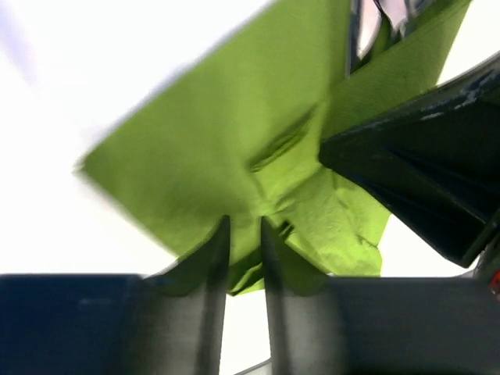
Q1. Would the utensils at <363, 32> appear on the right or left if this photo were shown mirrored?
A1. left

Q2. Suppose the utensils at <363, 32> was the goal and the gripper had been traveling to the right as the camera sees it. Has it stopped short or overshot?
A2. stopped short

